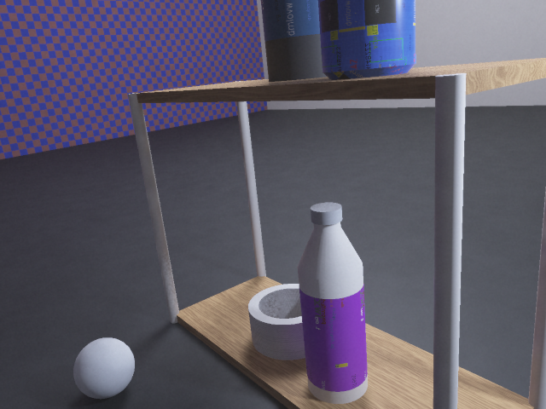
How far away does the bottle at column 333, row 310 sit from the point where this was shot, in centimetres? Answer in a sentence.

Relative to the camera, the bottle at column 333, row 310 sits at a depth of 42.5 centimetres.

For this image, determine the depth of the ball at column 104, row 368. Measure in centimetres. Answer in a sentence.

From the viewpoint of this photo, the ball at column 104, row 368 is 49.0 centimetres away.

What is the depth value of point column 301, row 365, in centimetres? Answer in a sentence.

From the lens, point column 301, row 365 is about 52.0 centimetres away.

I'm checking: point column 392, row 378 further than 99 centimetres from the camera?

nope

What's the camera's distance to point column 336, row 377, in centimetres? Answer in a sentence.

The distance between the lens and point column 336, row 377 is 44.7 centimetres.

